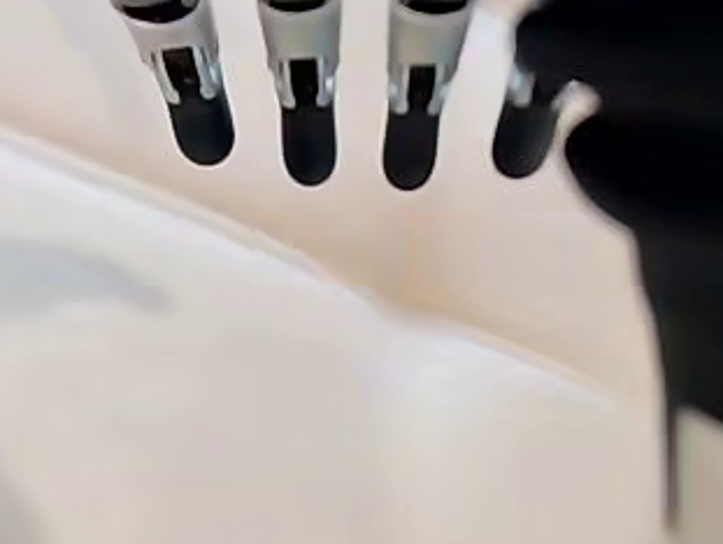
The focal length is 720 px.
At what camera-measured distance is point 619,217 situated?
2.60 inches

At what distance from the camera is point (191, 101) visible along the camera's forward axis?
0.593 feet

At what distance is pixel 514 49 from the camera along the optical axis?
0.071 m

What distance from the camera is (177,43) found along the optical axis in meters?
0.167
